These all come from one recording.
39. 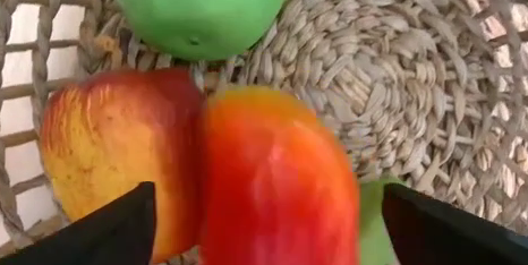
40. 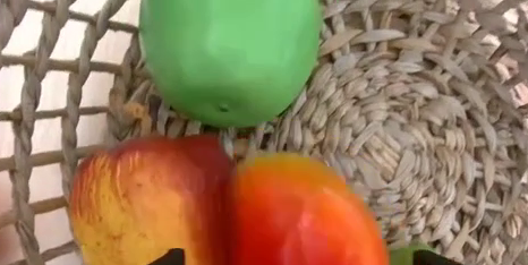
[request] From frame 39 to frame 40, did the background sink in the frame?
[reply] Yes.
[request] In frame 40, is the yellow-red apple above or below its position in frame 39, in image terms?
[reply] Below.
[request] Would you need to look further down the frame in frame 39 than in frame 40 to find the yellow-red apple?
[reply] No.
